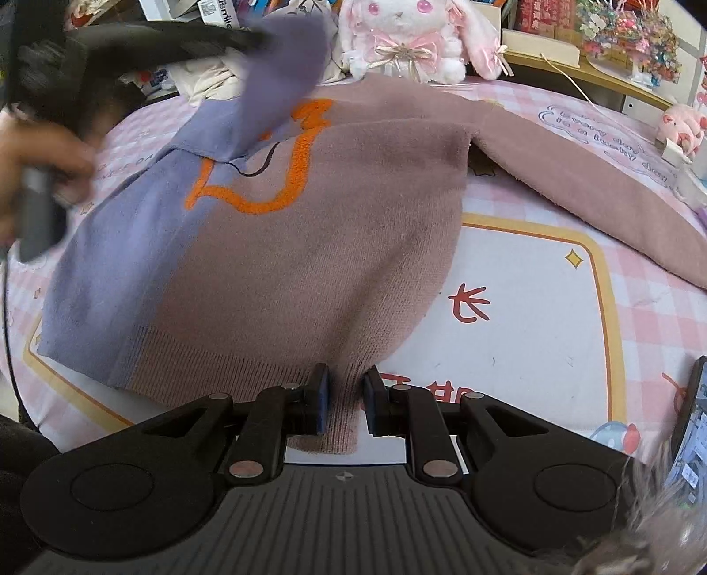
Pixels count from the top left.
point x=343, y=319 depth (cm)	16.2
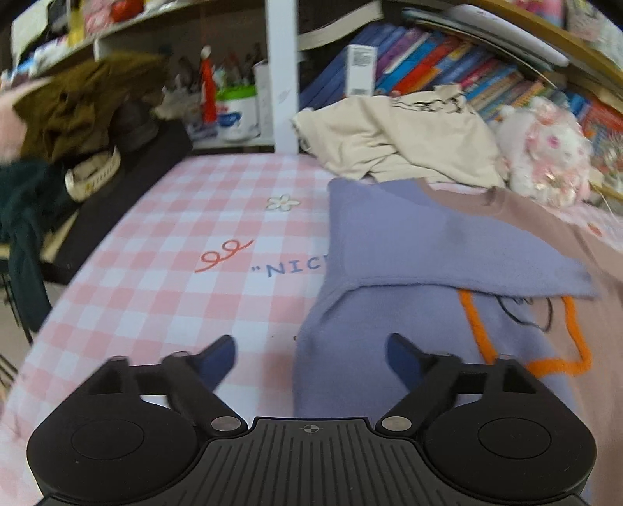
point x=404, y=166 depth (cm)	38.2
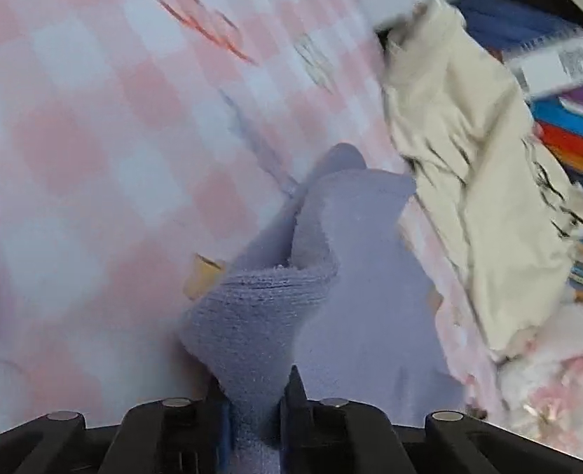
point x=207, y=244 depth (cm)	19.2
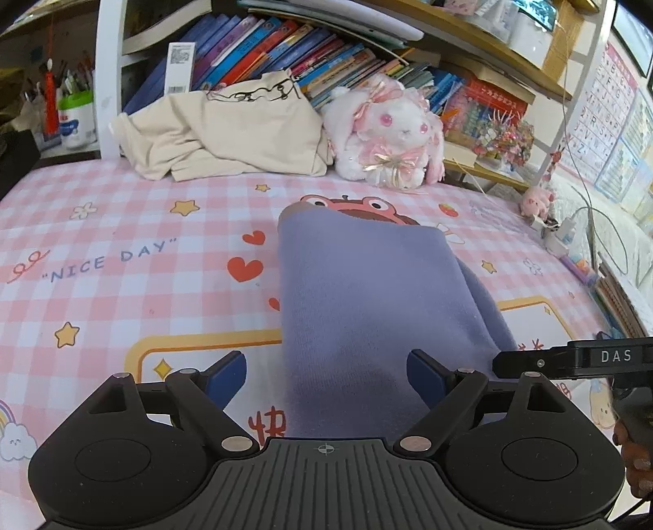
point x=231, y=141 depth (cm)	39.5
